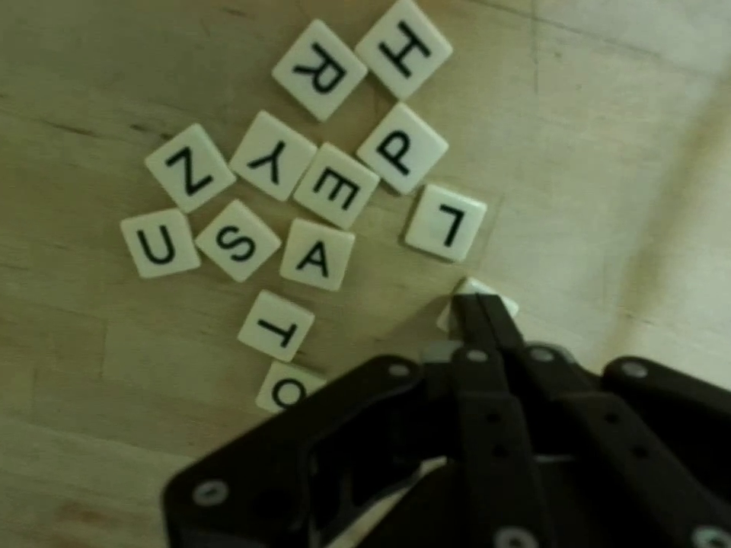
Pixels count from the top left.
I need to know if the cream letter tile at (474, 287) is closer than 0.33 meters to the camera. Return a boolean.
true
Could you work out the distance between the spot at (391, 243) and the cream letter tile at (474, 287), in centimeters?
It's about 2.9 centimeters.
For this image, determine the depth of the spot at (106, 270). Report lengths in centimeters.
It's about 17.3 centimeters away.
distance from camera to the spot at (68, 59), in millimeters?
The spot at (68, 59) sits about 151 millimeters away.
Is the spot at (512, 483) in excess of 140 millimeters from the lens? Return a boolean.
false
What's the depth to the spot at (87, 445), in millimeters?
Roughly 197 millimeters from the viewpoint.
